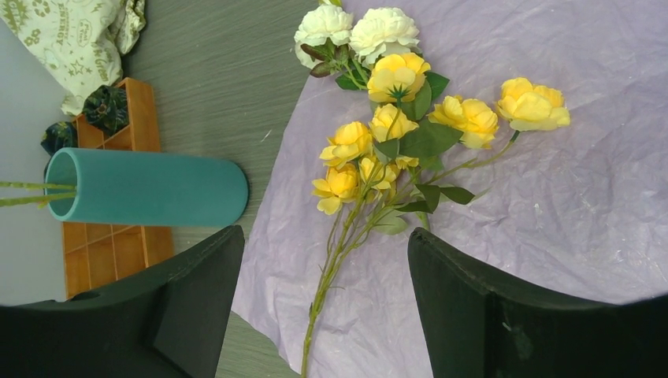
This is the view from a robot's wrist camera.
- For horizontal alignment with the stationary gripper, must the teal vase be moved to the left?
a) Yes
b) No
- b
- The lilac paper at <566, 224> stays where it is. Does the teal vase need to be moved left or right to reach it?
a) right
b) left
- a
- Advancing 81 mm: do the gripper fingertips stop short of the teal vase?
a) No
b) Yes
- b
